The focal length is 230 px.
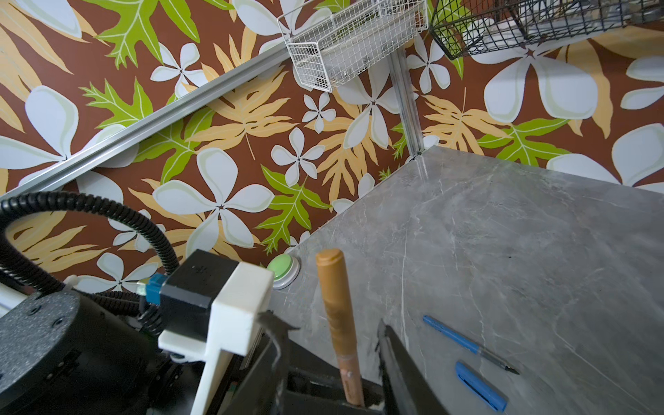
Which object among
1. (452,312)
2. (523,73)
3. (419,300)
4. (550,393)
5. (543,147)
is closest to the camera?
(550,393)

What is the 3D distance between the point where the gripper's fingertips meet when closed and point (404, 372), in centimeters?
3.5

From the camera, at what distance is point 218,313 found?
0.106 m

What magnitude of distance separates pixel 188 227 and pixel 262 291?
1.815ft

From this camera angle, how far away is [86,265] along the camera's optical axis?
0.505m

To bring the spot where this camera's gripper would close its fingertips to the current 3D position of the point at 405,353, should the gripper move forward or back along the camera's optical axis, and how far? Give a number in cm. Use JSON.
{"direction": "back", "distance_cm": 1.8}

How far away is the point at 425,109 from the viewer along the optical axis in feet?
2.261

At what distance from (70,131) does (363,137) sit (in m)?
0.648

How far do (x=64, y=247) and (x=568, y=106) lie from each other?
0.995m

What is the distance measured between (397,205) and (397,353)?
21.83 inches

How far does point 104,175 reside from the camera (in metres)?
0.468

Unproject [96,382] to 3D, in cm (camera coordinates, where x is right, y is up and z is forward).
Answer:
(-13.1, -9.1, 12.9)

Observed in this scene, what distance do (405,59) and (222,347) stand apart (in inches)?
29.43

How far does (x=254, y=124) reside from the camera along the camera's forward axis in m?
0.562

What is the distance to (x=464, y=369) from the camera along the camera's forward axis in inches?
11.83

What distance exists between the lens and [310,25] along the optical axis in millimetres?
543

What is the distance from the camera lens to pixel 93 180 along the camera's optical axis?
0.463 meters

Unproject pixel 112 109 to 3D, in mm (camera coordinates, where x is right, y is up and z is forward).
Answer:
(-416, 172, 442)

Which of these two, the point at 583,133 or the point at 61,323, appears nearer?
the point at 61,323

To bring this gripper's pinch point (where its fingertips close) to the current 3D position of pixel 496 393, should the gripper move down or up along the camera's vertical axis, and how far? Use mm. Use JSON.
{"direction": "down", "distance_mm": 155}

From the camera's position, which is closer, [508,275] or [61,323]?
[61,323]

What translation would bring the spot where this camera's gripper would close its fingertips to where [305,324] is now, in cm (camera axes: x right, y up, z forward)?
(-5.0, -16.9, 36.7)

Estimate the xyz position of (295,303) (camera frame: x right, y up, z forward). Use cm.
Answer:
(-7.9, -19.9, 51.1)

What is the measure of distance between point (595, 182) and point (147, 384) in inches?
26.44

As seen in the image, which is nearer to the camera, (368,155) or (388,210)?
(388,210)

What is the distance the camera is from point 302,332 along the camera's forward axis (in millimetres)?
450

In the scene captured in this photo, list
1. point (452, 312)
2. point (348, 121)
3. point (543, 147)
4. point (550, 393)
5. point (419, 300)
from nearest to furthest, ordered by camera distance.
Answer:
point (550, 393), point (452, 312), point (419, 300), point (543, 147), point (348, 121)
